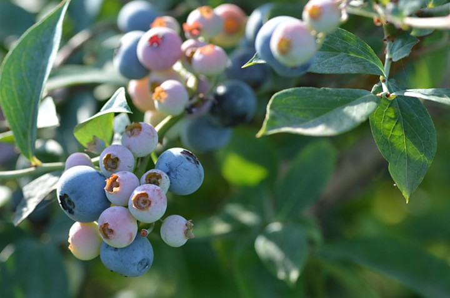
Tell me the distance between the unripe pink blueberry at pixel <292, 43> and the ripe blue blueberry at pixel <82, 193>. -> The distance is about 2.6 inches.
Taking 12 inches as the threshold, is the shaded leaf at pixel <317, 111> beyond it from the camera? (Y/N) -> N
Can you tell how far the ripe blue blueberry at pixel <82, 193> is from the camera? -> It's about 8.0 inches away.
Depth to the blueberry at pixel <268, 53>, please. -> 8.5 inches from the camera.
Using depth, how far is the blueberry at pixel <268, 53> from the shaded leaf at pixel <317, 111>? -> Roughly 1.1 inches.
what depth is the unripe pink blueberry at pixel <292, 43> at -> That's 7.5 inches.
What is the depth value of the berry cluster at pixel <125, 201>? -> Approximately 8.0 inches.
